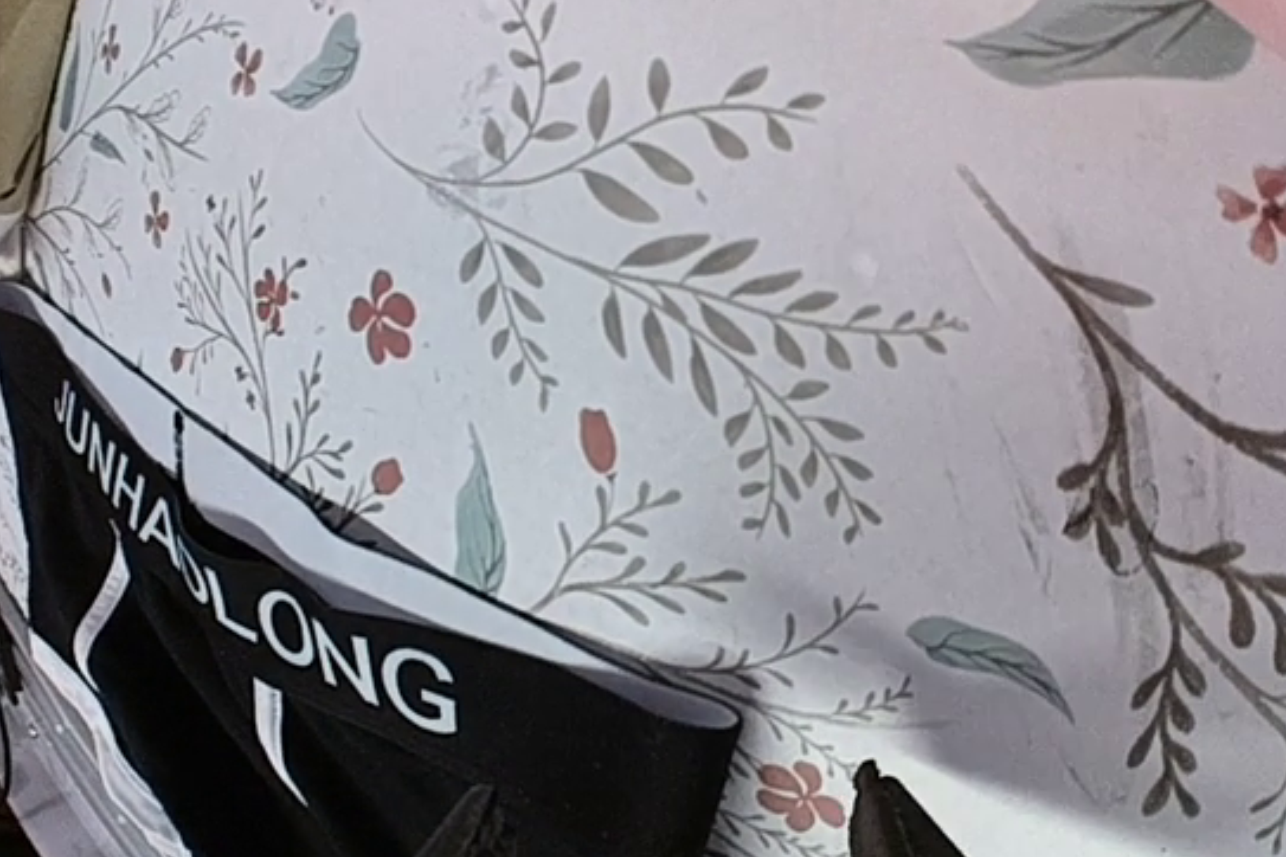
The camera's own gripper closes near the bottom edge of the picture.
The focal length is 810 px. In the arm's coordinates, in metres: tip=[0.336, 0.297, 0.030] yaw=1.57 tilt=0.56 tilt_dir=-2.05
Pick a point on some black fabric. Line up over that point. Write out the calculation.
Black fabric: at (607, 784)
Where the gripper would land: (758, 729)
Offset right in the image ~ -0.024 m
Offset up in the image ~ -0.015 m
Image right, in the arm's axes = (cos(yaw), sin(yaw)) = (cos(1.57), sin(1.57)) = (0.001, 1.000)
Image up, in the arm's axes = (-sin(yaw), cos(yaw)) = (-1.000, 0.001)
Move = offset right * image right + offset up * image up = -0.024 * (0.001, 1.000) + (-0.015) * (-1.000, 0.001) = (0.015, -0.024) m
Goal = tip + move = (0.336, 0.297) + (0.015, -0.024) = (0.351, 0.273) m
Distance to move = sqrt(0.015**2 + (-0.024)**2) = 0.028 m
Lined up already (within 0.02 m)? 0.028 >= 0.02, so no
